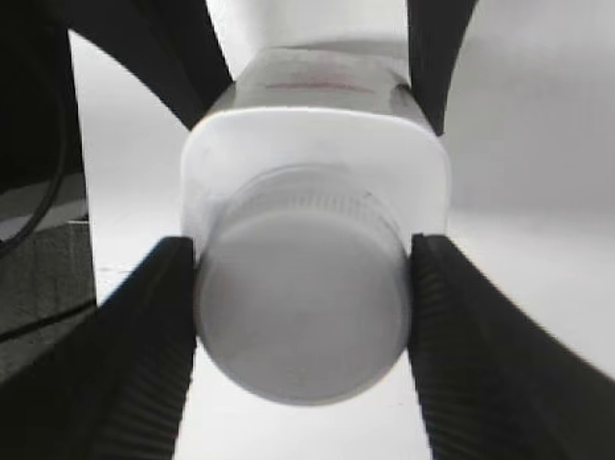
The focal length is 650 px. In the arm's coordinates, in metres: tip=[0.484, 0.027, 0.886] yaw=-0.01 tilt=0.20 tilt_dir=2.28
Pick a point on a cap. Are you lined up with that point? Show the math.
Cap: at (302, 308)
Spot straight below the gripper: (305, 286)
Gap right in the picture: about 0.001 m
Gap up in the picture: about 0.002 m
Picture right, in the arm's axes = (cos(yaw), sin(yaw)) = (cos(-0.01), sin(-0.01)) = (1.000, -0.010)
Picture up, in the arm's axes = (-sin(yaw), cos(yaw)) = (0.010, 1.000)
Move = gap right * picture right + gap up * picture up = 0.001 * (1.000, -0.010) + 0.002 * (0.010, 1.000) = (0.001, 0.002) m
Goal = tip + move = (0.484, 0.027) + (0.001, 0.002) = (0.485, 0.029) m
Length of the move = sqrt(0.001^2 + 0.002^2) = 0.002 m
Lined up (within 0.02 m)? 0.002 < 0.02, so yes
